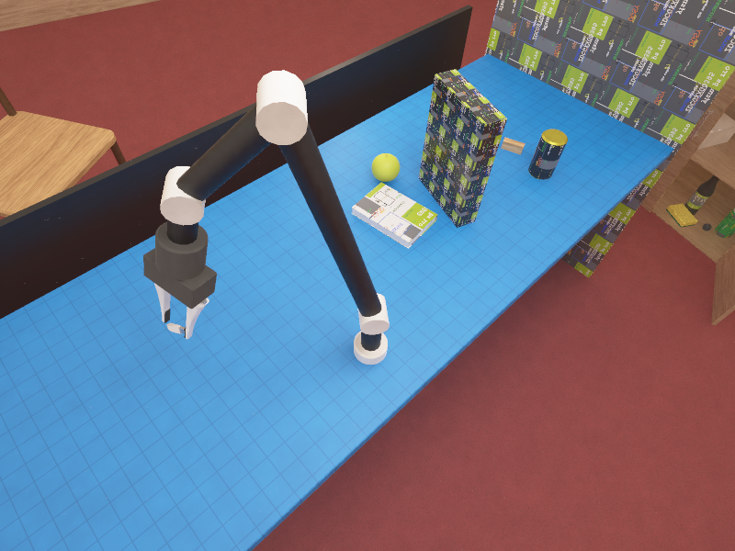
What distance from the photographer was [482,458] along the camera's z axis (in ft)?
4.783

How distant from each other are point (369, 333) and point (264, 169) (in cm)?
77.3

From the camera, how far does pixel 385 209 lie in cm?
116.6

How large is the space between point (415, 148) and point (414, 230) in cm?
33.9

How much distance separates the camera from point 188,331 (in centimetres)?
78.2

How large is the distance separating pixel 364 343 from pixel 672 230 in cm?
180.8

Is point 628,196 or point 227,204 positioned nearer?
point 227,204

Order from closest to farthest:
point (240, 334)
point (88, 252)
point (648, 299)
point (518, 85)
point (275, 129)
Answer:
point (275, 129)
point (240, 334)
point (88, 252)
point (518, 85)
point (648, 299)

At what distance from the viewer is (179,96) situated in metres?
2.535

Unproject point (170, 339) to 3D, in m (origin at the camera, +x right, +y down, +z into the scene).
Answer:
(-0.403, 0.130, 0.960)

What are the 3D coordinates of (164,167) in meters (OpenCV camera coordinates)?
(-0.503, -0.268, 1.166)

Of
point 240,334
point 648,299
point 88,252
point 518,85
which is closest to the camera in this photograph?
point 240,334

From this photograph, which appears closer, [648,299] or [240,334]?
[240,334]

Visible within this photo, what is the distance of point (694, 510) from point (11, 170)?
2339mm

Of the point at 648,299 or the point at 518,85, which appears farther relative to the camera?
the point at 648,299

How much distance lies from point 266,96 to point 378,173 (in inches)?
30.25

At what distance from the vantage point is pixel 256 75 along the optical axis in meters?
2.680

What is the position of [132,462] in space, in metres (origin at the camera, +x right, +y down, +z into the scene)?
(-0.408, 0.325, 0.816)

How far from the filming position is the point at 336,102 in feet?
4.766

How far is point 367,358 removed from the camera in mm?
915

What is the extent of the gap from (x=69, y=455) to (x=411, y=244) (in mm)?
798

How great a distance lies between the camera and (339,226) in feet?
2.048

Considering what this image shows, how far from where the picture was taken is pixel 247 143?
20.03 inches
